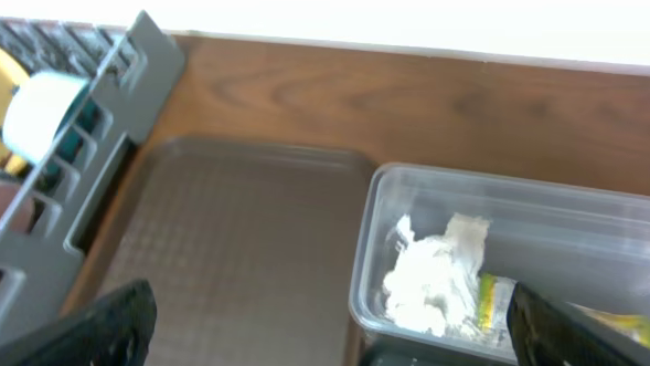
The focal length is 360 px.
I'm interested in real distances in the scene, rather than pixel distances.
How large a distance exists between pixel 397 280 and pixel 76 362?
0.973ft

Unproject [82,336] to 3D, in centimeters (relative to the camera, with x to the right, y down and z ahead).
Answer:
(-4.7, 3.0, 6.9)

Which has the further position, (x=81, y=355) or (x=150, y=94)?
(x=150, y=94)

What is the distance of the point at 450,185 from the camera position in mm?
305

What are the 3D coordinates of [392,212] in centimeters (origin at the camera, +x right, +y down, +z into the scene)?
(6.9, 3.1, 36.8)

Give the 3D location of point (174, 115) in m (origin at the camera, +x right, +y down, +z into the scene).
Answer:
(-0.206, -0.092, 0.491)

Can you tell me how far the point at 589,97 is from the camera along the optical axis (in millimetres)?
427

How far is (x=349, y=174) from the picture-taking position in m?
0.41

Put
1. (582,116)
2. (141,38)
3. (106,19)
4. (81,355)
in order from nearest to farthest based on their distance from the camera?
(81,355)
(582,116)
(141,38)
(106,19)

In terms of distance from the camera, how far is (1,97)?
0.43 metres

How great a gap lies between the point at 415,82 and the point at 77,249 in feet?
1.48

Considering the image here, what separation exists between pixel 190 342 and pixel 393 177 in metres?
0.25

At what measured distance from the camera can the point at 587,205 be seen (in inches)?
11.75

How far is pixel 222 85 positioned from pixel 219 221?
0.21 m

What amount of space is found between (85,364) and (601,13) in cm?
52.7

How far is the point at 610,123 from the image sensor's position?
40.9 cm

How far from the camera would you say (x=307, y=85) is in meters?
0.49

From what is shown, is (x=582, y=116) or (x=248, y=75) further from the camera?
(x=248, y=75)

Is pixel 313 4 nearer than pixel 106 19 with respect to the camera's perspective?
Yes

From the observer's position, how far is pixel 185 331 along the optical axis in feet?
1.17

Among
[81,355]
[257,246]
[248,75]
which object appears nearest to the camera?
[81,355]

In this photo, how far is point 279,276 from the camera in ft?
1.22

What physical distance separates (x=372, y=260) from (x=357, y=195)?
0.14 m
